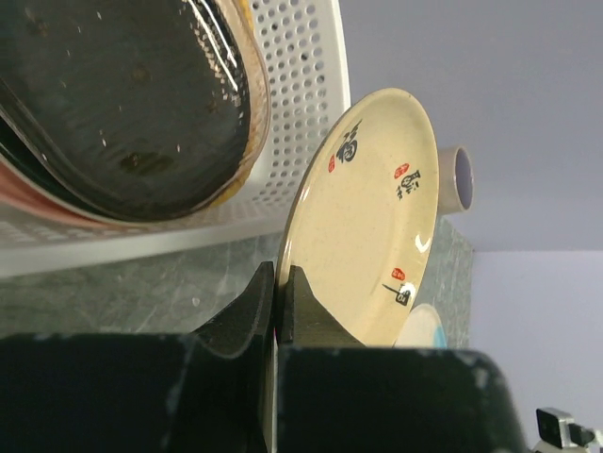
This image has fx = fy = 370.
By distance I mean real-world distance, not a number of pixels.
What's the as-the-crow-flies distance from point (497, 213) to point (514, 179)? 14.9 centimeters
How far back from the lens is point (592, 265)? 79.7 centimeters
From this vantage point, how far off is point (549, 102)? 41.4 centimeters
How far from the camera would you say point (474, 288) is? 92.9 centimeters
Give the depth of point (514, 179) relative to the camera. 59.2 centimeters
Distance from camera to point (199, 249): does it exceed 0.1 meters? yes
